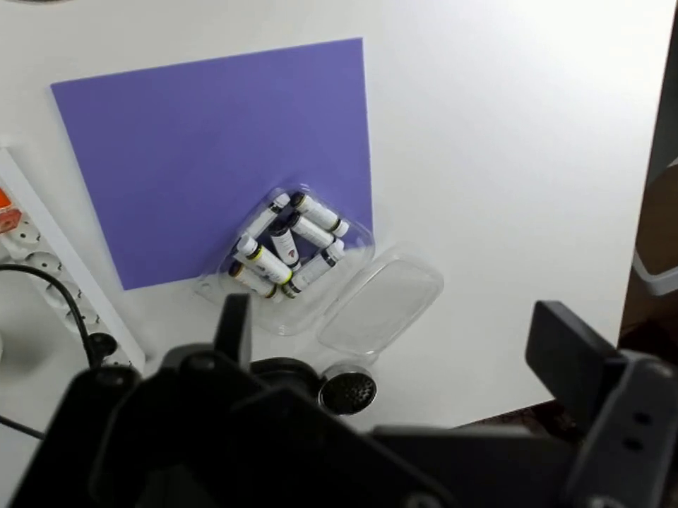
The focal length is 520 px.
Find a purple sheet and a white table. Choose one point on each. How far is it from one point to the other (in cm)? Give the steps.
Purple sheet: at (195, 141), depth ≈ 57.4 cm
White table: at (512, 156), depth ≈ 65.6 cm
Gap across the image ≈ 38.5 cm
Depth gap = 65.6 - 57.4 = 8.2 cm
Distance = sqrt(gap across the image^2 + depth gap^2) = sqrt(38.5^2 + 8.2^2) = 39.4 cm
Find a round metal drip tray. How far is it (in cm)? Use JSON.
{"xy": [347, 391], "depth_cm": 78.9}
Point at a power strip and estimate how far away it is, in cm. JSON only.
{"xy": [52, 247], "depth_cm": 56.9}
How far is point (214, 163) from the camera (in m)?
0.591
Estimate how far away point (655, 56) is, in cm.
62.1
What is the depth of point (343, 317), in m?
0.737
